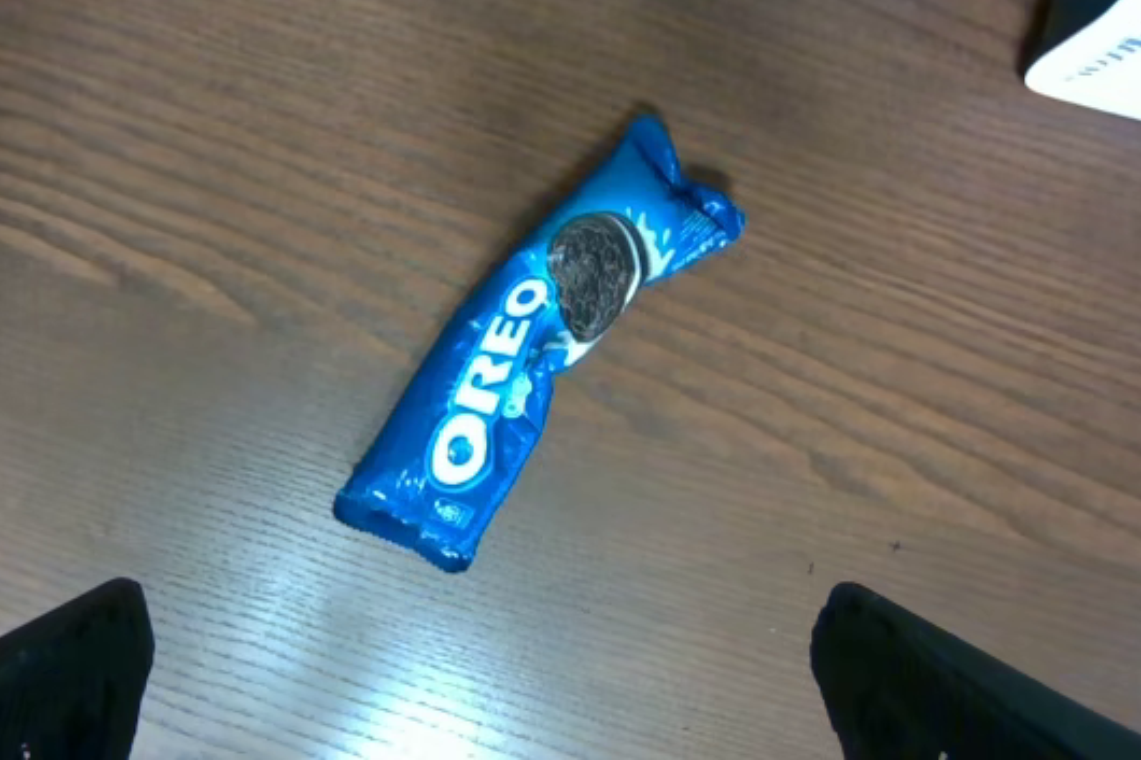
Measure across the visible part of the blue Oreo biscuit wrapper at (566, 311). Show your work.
Actual size ≈ 18.6 cm
Edge pixels: (382, 536), (681, 172)
Apparent size = √((681 − 382)² + (536 − 172)²) = 471 px
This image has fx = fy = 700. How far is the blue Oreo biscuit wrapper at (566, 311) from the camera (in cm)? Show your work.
Depth = focal length × actual size ÷ apparent size = 700 × 18.6 ÷ 471 = 27.6 cm
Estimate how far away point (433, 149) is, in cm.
28.9
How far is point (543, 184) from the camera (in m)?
0.291
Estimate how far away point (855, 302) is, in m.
0.296
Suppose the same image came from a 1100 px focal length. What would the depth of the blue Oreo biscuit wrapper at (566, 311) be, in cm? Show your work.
Depth = focal length × actual size ÷ apparent size = 1100 × 18.6 ÷ 471 = 43.4 cm
